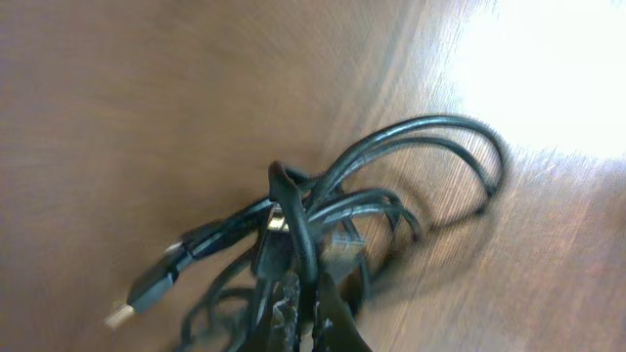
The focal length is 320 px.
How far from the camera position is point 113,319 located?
0.756 feet

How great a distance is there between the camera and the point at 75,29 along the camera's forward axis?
209 mm

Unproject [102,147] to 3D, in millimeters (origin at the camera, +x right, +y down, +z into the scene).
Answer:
(-146, -21, 218)

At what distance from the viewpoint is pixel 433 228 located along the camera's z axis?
0.790 feet

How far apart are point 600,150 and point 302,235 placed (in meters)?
0.277

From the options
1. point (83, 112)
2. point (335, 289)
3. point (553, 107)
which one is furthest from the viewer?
point (553, 107)

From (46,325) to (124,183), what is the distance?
120 mm

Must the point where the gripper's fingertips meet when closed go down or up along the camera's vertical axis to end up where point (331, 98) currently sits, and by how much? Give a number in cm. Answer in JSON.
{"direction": "up", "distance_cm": 9.0}

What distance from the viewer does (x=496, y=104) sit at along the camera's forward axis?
235 millimetres

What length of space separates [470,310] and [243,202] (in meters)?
0.197

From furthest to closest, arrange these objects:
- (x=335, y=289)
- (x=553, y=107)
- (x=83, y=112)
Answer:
(x=553, y=107)
(x=83, y=112)
(x=335, y=289)

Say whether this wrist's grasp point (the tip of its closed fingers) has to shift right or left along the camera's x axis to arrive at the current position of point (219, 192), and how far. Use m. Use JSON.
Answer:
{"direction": "left", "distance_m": 0.066}

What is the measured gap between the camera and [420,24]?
0.225 meters

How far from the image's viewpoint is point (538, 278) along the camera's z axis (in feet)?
0.827

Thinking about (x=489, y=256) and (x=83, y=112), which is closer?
(x=83, y=112)

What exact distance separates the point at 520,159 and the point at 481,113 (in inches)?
1.88

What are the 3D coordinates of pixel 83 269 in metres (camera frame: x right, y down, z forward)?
(-0.165, 0.066, 0.225)

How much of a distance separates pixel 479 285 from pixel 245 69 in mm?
241

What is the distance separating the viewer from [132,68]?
214mm

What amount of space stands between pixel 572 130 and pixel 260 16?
24.8cm

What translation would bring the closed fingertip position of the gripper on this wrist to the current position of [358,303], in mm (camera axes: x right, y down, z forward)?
(35, 63, 147)

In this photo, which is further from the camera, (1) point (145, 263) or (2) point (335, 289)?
(1) point (145, 263)

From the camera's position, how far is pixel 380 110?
0.750 ft

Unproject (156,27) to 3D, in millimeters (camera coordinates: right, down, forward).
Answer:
(-106, -101, 212)

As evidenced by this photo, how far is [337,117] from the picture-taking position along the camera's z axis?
0.227m

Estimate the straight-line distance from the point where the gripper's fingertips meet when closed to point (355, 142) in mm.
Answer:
150
